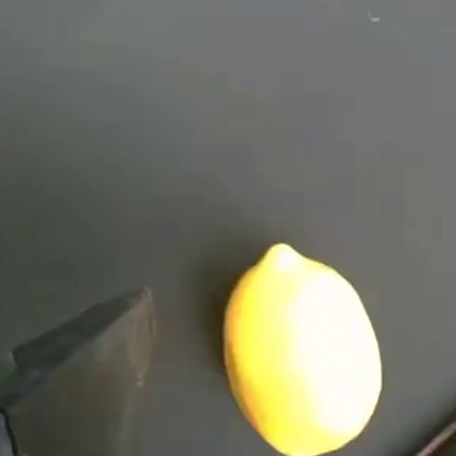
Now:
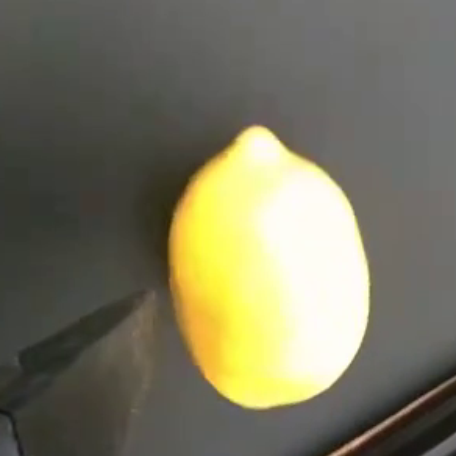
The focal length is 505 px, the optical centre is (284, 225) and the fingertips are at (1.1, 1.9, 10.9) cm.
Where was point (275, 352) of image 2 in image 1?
[312, 413]
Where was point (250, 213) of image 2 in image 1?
[282, 309]
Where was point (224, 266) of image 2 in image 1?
[266, 350]
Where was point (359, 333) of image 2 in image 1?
[376, 393]
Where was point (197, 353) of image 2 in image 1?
[251, 418]
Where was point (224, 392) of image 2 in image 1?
[275, 447]
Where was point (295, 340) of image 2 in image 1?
[326, 403]
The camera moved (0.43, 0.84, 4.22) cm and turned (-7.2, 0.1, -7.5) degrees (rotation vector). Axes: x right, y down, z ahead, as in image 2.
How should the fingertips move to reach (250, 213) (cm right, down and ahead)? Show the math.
In image 1: (282, 309)
Lens distortion: small
Corrected for the turn = (282, 309) rotated by (7.2, -0.1, 7.5) degrees = (274, 244)
Shift in y = 244 - 213 = 31 px
Pixels from centre = 244 - 225 = 19 px
Depth = (focal length * move down - pixels from centre * move ahead) / shift = (505 * 0.84 - 19 * 4.22) / 31 = (424.2 - 80.18) / 31 = 344.02 / 31 = 11.1 cm
Right of the camera = (x - centre x) * depth / focal length = (250 - 284) * 11.1 / 505 = -0.7 cm
Down from the camera = (y - centre y) * depth / focal length = (213 - 225) * 11.1 / 505 = -0.3 cm
From the fingertips = (right, down, depth) - fingertips = (-0.7, -0.3, 11.1) - (1.1, 1.9, 10.9) = (-1.8, -2.2, 0.2) cm
Would the fingertips close on that exact spot? no
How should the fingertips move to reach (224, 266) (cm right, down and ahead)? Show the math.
In image 1: (266, 350)
Lens distortion: small
Corrected for the turn = (266, 350) rotated by (7.2, -0.1, 7.5) degrees = (254, 281)
Shift in x = 254 - 224 = 30 px
Pixels from centre = 254 - 284 = -30 px
Depth = (focal length * move right - pixels from centre * move ahead) / shift = (505 * 0.43 - (-30) * 4.22) / 30 = (217.15 - (-126.6)) / 30 = 343.75 / 30 = 11.5 cm
Right of the camera = (x - centre x) * depth / focal length = (224 - 284) * 11.5 / 505 = -1.4 cm
Down from the camera = (y - centre y) * depth / focal length = (266 - 225) * 11.5 / 505 = 0.9 cm
From the fingertips = (right, down, depth) - fingertips = (-1.4, 0.9, 11.5) - (1.1, 1.9, 10.9) = (-2.5, -1.0, 0.6) cm
Would the fingertips close on that exact spot? maybe
